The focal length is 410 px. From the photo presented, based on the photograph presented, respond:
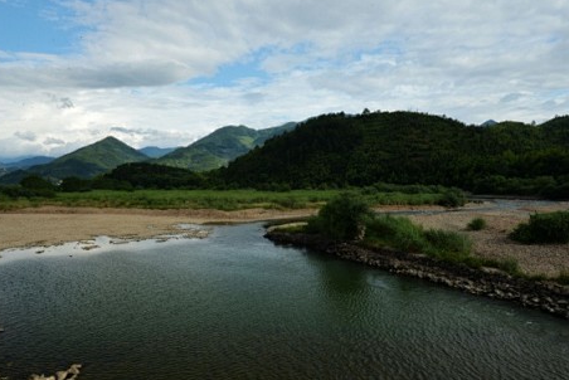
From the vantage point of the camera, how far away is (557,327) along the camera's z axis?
22223 millimetres

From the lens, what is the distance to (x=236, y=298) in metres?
26.8

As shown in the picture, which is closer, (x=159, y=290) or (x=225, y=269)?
(x=159, y=290)

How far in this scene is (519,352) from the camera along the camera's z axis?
1917 centimetres

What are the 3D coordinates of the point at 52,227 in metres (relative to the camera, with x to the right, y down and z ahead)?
(-36.25, 5.88, 60.89)

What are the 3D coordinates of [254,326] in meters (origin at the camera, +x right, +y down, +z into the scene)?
(-1.67, 7.57, 21.91)

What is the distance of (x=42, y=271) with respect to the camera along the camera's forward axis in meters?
33.5

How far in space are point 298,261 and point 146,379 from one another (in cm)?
2468

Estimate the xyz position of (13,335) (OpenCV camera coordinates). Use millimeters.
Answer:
(-14070, 7551, 19780)

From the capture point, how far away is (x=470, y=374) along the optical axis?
55.7 ft

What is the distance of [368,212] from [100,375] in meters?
33.7

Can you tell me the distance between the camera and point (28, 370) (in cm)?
1611

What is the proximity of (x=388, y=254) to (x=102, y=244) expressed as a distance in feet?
106

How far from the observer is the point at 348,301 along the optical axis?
89.0 feet

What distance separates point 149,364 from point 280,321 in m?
8.03

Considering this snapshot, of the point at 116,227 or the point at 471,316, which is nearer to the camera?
the point at 471,316

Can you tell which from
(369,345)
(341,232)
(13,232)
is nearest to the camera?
(369,345)

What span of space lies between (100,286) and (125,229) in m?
31.6

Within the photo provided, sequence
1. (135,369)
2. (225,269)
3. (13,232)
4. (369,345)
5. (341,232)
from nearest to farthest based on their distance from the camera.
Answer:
(135,369)
(369,345)
(225,269)
(341,232)
(13,232)

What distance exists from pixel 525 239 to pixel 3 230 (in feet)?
215

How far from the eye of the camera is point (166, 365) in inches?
677

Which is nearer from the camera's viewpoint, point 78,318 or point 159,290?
point 78,318

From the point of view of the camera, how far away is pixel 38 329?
20.8 metres
